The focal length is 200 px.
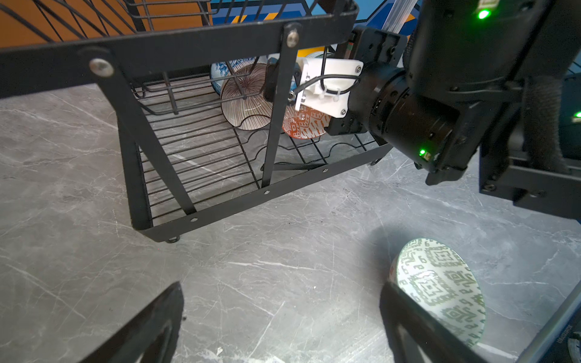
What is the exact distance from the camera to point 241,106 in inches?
14.90

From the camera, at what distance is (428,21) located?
4.57 inches

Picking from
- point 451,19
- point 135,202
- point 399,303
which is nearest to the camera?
point 399,303

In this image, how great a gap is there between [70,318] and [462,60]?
0.422 m

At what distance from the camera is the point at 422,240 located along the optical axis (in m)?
0.287

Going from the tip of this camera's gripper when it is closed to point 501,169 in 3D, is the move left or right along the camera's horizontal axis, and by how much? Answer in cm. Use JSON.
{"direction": "right", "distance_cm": 14.6}

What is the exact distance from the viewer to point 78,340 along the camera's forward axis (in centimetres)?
22.5

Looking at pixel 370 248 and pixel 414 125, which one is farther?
pixel 370 248

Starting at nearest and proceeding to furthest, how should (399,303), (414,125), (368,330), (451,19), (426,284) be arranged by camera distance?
(399,303), (451,19), (414,125), (368,330), (426,284)

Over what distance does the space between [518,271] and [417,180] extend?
8.14 inches

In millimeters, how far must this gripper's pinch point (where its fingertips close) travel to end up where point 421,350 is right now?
57

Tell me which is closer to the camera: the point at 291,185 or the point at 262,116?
the point at 291,185

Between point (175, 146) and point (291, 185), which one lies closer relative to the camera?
point (291, 185)

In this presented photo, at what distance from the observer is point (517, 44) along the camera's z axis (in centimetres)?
10.6

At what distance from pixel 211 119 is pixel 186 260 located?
23.5cm

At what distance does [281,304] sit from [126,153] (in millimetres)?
278

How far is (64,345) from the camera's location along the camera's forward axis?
0.221m

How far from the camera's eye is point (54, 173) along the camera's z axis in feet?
0.984

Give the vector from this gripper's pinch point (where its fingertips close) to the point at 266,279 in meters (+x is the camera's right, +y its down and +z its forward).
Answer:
(-0.022, 0.081, 0.188)

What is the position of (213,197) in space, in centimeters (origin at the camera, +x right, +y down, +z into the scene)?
(-10.4, 2.8, 30.5)

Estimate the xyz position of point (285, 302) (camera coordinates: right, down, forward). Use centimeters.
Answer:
(0.3, 15.7, 27.3)

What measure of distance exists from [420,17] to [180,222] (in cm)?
27.4

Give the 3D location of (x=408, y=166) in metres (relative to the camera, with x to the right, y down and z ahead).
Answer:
(0.257, -0.021, 0.416)

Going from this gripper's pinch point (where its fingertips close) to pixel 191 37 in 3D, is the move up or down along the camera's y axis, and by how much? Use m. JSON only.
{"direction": "up", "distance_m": 0.114}

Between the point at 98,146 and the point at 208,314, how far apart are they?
11.86 inches

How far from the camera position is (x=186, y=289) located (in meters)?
0.262

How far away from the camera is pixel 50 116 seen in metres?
0.340
